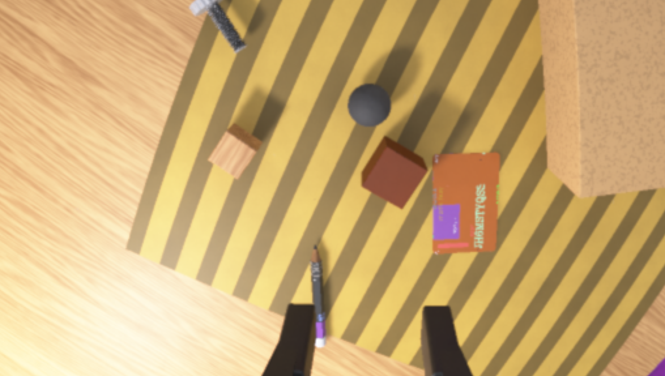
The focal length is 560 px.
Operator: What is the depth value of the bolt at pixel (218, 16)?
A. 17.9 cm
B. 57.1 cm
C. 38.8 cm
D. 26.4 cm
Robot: C
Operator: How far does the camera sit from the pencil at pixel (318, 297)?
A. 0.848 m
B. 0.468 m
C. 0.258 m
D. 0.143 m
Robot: B
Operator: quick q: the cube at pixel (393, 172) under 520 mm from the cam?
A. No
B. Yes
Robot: B
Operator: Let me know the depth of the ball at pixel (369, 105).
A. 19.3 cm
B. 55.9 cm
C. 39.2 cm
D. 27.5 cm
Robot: C
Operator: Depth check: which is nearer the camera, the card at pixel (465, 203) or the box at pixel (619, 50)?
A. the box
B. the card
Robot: A
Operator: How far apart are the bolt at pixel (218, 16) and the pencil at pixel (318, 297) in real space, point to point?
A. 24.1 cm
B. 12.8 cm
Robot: A
